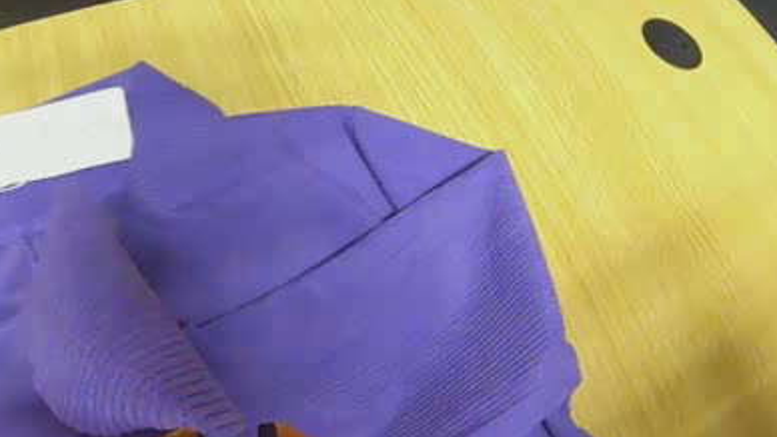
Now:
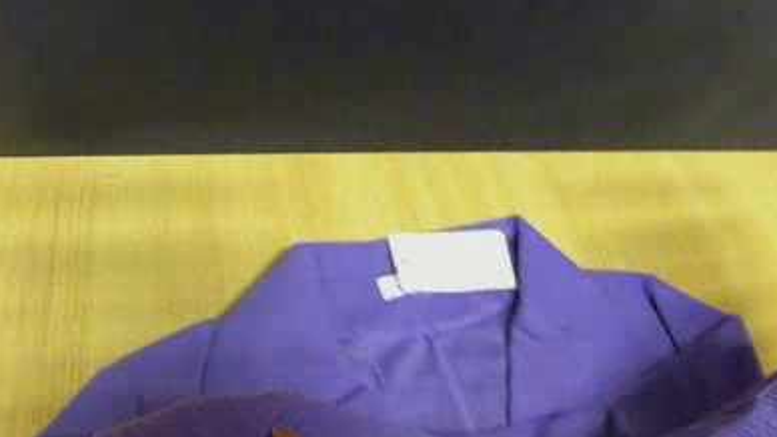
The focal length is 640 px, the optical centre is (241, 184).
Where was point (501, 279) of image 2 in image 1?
[116, 150]
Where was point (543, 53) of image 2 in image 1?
out of view
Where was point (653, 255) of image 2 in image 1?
[376, 83]
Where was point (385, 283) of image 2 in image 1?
out of view
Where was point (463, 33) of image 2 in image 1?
out of view
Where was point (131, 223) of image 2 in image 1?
out of view
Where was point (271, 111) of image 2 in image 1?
out of view
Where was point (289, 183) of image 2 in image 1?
out of view
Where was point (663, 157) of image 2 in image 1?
out of view
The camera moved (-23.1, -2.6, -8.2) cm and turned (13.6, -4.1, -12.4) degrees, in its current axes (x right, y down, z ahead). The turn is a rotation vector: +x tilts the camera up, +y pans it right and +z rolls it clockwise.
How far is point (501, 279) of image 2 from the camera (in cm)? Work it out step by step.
Match in image 1: (116, 150)
Lens distortion: too large to triangulate
Depth ≈ 42.4 cm
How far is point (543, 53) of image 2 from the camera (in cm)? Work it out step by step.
Match in image 1: out of view, so can't triangulate
Depth ≈ 38.7 cm
